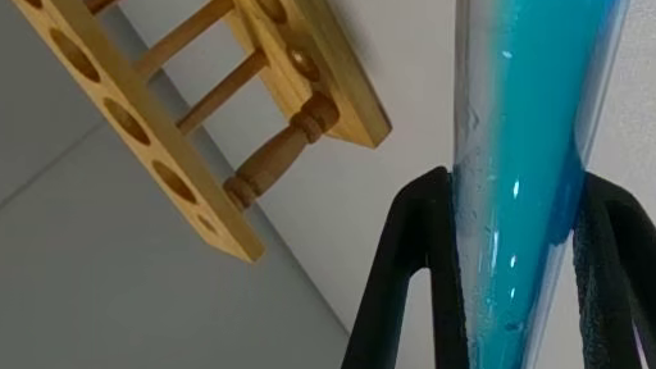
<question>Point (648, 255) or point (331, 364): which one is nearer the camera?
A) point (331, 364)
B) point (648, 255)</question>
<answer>B) point (648, 255)</answer>
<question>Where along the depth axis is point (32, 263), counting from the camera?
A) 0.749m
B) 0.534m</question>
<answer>B) 0.534m</answer>
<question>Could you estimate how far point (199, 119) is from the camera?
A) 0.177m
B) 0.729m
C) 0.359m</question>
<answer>C) 0.359m</answer>
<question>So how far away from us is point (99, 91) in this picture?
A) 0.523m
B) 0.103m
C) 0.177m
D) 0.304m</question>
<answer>D) 0.304m</answer>
